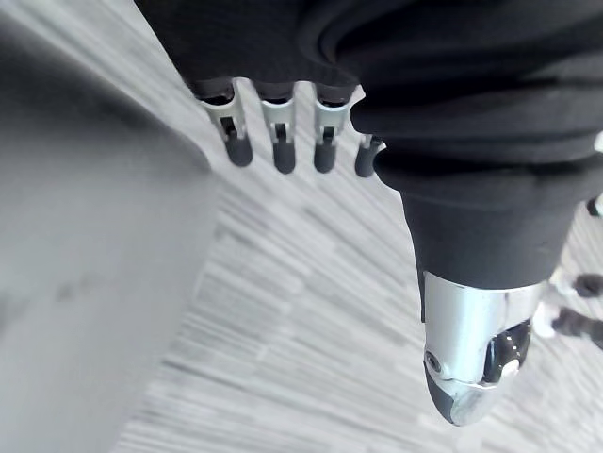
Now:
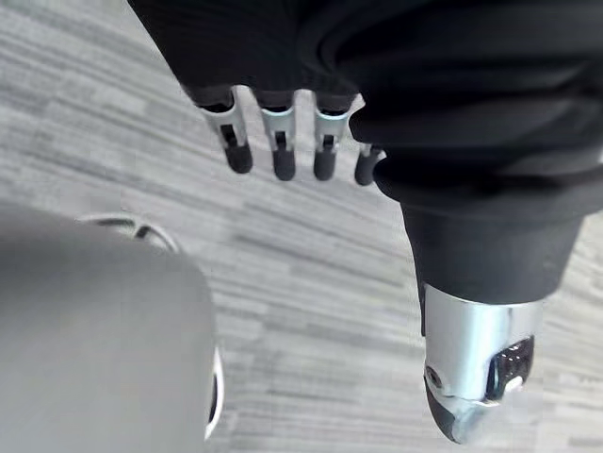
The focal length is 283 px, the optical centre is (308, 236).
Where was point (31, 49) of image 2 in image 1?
hidden
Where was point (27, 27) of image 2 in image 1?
hidden
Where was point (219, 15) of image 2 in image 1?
on the gripper
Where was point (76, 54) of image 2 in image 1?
hidden
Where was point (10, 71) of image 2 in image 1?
hidden
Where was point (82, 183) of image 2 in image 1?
hidden
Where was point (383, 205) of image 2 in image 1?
hidden
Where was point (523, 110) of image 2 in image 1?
on the gripper
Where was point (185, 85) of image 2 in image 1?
on the gripper
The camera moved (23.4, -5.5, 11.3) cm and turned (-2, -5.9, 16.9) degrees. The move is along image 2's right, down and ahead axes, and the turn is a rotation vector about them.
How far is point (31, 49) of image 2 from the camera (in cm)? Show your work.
In image 1: hidden, so can't triangulate
Depth ~ 45.1 cm
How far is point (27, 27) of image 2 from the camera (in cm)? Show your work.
In image 1: hidden, so can't triangulate
Depth ~ 45.0 cm
